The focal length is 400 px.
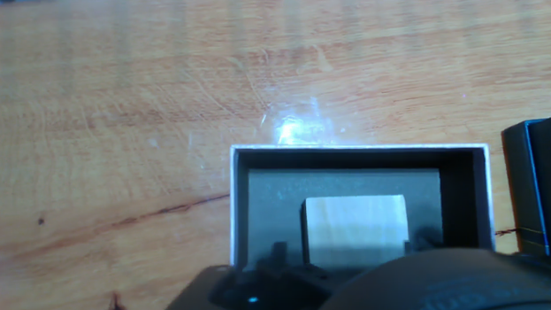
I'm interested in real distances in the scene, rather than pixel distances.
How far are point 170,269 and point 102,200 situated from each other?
73mm

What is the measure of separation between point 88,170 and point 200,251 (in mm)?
104

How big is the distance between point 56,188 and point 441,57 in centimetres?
31.0

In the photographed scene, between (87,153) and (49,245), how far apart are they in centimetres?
7.3

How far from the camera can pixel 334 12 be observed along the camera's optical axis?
0.316 meters

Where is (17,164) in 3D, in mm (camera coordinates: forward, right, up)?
(308, -195, -7)

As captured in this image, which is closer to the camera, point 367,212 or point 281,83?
point 367,212

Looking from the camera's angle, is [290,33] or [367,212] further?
[290,33]

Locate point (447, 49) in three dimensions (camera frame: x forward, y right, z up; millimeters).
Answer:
(310, 134, 82)

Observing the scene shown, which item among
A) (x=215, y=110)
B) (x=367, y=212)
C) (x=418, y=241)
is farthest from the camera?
(x=215, y=110)

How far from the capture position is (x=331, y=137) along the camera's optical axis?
11.96 inches

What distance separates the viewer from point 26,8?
32.4 cm

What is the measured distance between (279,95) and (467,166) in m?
0.142

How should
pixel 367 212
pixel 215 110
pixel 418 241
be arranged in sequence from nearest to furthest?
1. pixel 367 212
2. pixel 418 241
3. pixel 215 110

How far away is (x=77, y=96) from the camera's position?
31.3 centimetres

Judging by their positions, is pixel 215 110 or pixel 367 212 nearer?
pixel 367 212

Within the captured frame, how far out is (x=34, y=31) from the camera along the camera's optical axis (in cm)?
32.1

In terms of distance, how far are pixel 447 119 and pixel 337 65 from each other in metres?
0.093

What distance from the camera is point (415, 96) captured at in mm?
306

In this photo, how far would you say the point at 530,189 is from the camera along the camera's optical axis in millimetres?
272

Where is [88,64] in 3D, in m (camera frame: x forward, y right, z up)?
(0.316, -0.145, 0.071)

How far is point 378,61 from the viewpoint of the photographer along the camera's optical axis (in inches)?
12.20

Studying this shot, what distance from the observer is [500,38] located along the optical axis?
30.9 cm
